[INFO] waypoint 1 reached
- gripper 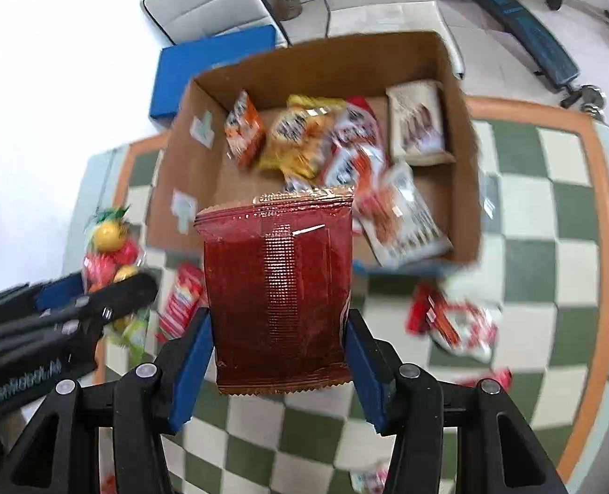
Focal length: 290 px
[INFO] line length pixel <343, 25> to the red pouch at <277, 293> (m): 0.943
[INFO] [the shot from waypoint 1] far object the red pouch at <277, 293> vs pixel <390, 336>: pixel <390, 336>
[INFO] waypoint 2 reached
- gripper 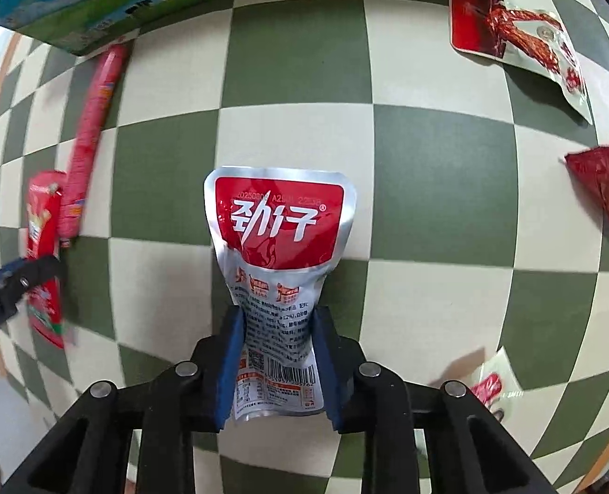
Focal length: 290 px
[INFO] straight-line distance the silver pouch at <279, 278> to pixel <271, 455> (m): 0.128
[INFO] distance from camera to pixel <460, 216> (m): 0.113
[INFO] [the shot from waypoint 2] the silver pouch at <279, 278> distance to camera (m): 0.102
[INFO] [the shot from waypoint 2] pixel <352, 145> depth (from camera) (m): 0.118
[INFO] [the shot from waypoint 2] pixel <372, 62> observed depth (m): 0.114
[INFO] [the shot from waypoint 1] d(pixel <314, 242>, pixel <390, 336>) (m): 0.210
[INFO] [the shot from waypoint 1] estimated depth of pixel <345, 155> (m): 0.305
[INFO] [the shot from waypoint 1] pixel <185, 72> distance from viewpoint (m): 0.731
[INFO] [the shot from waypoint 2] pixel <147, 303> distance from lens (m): 0.146
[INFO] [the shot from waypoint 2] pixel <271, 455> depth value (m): 0.146
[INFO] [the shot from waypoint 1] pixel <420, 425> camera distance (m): 0.055
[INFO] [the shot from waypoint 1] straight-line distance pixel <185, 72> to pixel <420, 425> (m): 0.984
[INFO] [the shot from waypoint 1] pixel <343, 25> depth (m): 0.709
